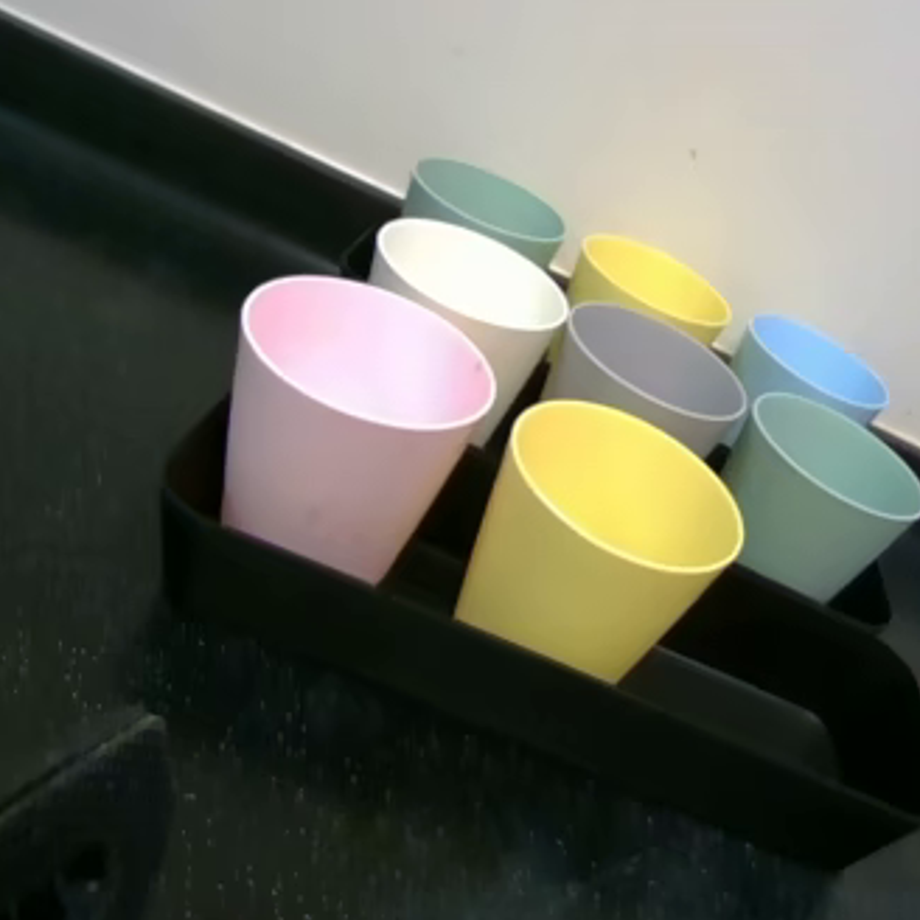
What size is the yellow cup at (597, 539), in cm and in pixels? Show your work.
Actual size ~ 7.1 cm
Endpoints: (492, 496), (707, 585)
Size in the image = sqrt((707 - 492)**2 + (585 - 496)**2) = 233 px
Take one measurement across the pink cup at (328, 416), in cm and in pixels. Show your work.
Actual size ~ 6.8 cm
Endpoints: (236, 379), (449, 466)
Size in the image = sqrt((449 - 236)**2 + (466 - 379)**2) = 230 px
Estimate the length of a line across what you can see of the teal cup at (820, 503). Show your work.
Actual size ~ 7.4 cm
Endpoints: (729, 458), (892, 539)
Size in the image = sqrt((892 - 729)**2 + (539 - 458)**2) = 182 px
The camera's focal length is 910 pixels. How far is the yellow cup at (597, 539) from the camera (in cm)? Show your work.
Distance from the camera = focal length * actual size / size in the image = 910 * 7.1 / 233 = 27.7 cm
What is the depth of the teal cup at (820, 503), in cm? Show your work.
Distance from the camera = focal length * actual size / size in the image = 910 * 7.4 / 182 = 37.0 cm
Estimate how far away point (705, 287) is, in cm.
51.6
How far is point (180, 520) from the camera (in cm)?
26.4
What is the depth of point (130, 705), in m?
0.25
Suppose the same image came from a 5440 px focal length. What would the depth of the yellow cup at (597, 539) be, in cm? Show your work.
Distance from the camera = focal length * actual size / size in the image = 5440 * 7.1 / 233 = 165.8 cm
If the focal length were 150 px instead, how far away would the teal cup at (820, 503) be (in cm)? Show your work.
Distance from the camera = focal length * actual size / size in the image = 150 * 7.4 / 182 = 6.1 cm
